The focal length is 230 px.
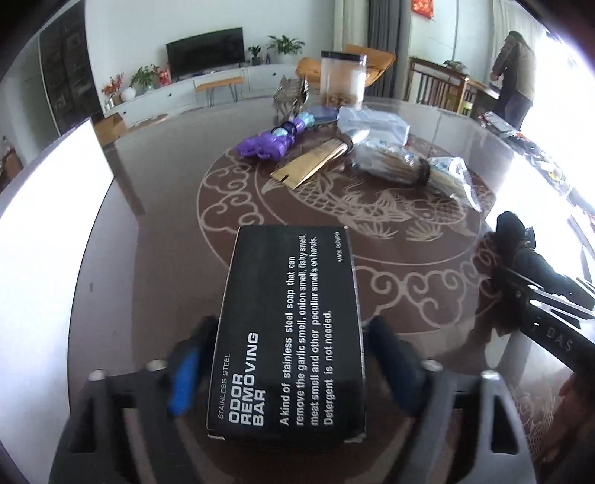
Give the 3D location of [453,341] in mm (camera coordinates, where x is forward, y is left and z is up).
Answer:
(112, -102, -52)

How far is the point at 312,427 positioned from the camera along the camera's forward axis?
0.064m

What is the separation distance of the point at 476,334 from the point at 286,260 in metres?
0.137

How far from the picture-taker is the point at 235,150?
250mm

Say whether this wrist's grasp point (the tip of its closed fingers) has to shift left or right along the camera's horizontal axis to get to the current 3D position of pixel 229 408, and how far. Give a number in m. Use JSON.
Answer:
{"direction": "left", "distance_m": 0.022}

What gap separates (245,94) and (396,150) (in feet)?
8.880

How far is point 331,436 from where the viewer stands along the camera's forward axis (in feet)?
0.200

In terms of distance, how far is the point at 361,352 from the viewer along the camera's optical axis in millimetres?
80

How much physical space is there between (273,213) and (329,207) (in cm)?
4.6

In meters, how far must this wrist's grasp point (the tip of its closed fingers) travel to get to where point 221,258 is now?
0.064

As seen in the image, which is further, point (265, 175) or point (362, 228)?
point (265, 175)

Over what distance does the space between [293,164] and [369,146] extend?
0.252 ft

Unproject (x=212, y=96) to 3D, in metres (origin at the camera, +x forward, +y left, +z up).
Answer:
(1.995, 0.880, 1.822)

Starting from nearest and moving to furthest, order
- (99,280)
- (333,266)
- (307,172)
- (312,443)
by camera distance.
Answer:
(312,443) → (333,266) → (99,280) → (307,172)

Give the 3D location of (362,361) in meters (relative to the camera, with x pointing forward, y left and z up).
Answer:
(0.078, -0.027, -0.039)

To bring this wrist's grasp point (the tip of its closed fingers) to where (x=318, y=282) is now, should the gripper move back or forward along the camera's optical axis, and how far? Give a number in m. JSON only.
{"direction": "back", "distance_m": 0.031}

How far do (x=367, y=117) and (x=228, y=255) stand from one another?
25.0 cm

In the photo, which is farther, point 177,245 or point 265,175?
point 265,175

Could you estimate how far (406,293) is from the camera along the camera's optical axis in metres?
0.134

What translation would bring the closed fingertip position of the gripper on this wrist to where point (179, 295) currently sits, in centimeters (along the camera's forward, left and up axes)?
(0.5, 7.3, 1.1)

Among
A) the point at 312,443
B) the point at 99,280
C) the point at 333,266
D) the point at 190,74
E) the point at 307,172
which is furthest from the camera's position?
the point at 190,74

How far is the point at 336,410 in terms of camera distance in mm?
67

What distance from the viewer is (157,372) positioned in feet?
0.213

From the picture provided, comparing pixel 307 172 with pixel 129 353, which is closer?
pixel 129 353

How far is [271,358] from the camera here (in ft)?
0.261

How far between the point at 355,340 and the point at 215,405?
5.9 centimetres

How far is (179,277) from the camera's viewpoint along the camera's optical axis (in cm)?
14.4
